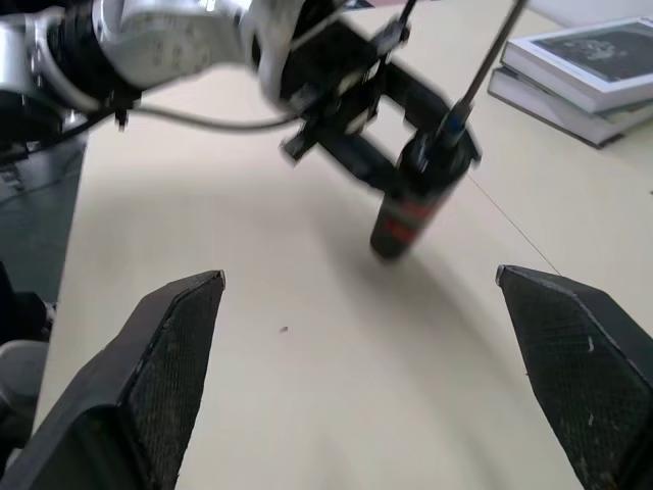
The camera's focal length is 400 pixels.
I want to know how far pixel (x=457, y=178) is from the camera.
22.2cm

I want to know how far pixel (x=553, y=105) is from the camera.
46.2cm

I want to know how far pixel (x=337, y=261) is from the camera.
32.6cm

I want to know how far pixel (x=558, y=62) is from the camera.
45.1cm

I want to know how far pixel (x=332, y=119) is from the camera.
21.9cm

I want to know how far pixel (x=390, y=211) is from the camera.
26.7cm

